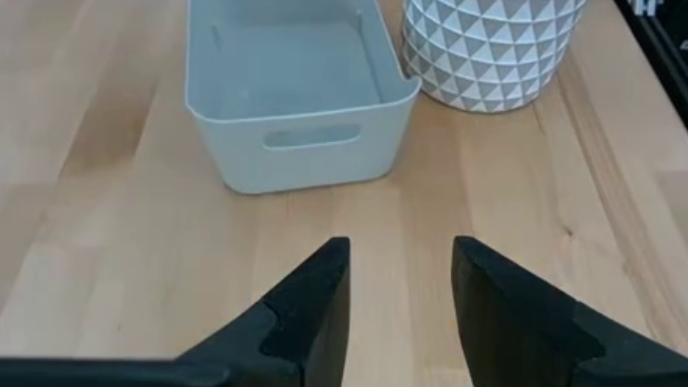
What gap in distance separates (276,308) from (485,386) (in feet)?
0.131

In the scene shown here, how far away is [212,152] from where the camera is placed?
302mm

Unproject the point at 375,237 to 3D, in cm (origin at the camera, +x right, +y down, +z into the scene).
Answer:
(2.0, 2.8, 33.0)

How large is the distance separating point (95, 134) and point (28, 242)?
9.2 centimetres

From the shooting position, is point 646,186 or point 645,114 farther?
point 645,114

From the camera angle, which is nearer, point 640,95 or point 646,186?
point 646,186

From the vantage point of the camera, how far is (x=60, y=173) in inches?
13.87

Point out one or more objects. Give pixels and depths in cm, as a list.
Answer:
- basket [292, 53]: 42.5 cm

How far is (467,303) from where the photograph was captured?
0.310ft

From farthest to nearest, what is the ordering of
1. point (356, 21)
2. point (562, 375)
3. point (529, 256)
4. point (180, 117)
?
point (356, 21) > point (180, 117) > point (529, 256) > point (562, 375)

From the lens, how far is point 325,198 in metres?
0.346

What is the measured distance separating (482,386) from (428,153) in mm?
292

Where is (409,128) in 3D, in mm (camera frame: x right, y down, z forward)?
(50, -50, 385)

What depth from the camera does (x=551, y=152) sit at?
1.228 feet

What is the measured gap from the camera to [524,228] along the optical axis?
1.102 feet

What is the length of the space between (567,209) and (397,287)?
13.4 cm

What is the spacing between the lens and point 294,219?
1.103 ft

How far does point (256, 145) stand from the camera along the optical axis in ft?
0.968
